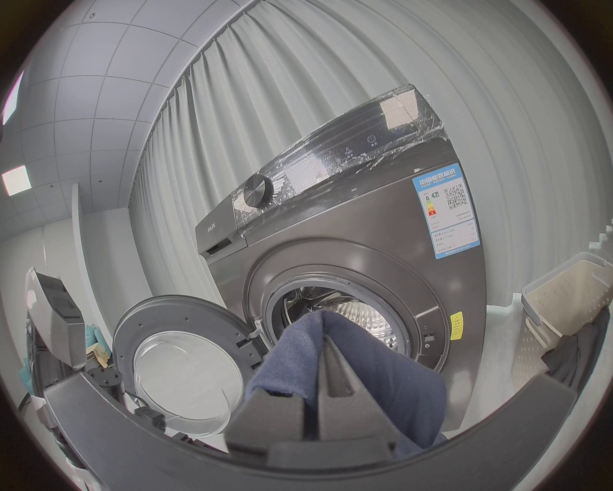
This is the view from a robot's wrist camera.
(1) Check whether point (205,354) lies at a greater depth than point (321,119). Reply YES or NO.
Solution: NO
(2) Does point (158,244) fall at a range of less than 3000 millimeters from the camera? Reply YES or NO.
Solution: YES
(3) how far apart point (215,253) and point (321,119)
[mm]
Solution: Just about 752 millimeters.
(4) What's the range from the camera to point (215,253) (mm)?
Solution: 405 millimeters from the camera.
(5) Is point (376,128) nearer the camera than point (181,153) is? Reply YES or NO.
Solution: YES
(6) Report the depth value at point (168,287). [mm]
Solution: Maybe 1833 millimeters.
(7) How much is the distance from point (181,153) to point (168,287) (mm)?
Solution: They're about 1734 millimeters apart.
